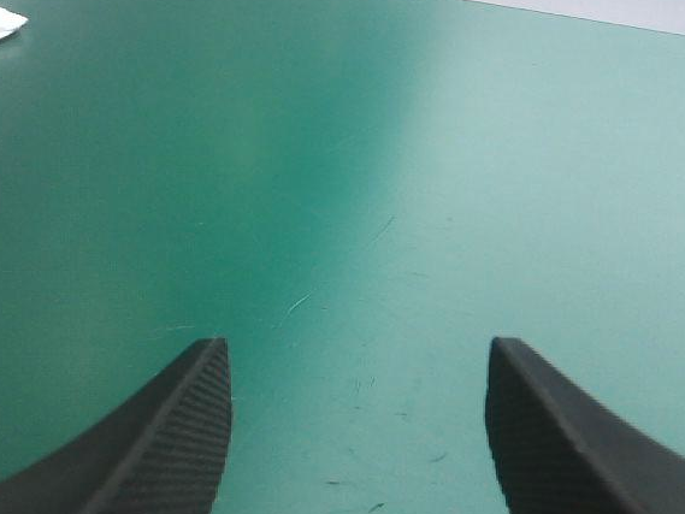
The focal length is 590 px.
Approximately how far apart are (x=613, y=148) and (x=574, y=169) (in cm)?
4.8

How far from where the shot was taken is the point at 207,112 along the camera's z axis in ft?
1.420

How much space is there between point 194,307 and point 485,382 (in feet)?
0.475

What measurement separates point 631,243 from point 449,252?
11.2cm

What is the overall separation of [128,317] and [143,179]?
0.111 m

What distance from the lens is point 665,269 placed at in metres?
0.342

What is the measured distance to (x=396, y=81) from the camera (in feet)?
1.607

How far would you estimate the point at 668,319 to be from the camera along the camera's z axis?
314 mm

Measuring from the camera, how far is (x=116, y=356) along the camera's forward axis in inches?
10.81

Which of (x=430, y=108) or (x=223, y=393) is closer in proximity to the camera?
(x=223, y=393)

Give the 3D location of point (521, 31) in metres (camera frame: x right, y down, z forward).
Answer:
(0.179, -0.225, 0.584)

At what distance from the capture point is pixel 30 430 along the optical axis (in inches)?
9.72

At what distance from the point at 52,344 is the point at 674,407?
0.284m

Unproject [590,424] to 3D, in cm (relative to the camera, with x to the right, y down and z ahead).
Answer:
(3.5, 2.4, 8.7)

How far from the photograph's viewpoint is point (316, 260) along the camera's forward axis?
328mm

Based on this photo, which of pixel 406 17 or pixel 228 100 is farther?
pixel 406 17

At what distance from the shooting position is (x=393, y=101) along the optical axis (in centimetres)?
46.4

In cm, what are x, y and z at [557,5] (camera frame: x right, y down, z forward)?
(23.2, -27.2, 63.0)

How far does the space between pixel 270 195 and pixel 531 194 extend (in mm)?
169

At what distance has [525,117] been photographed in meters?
0.459

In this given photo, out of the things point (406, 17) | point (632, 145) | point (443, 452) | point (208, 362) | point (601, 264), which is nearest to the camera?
point (208, 362)

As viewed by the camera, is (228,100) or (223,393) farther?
(228,100)

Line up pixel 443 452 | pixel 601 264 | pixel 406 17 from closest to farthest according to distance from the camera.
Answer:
1. pixel 443 452
2. pixel 601 264
3. pixel 406 17
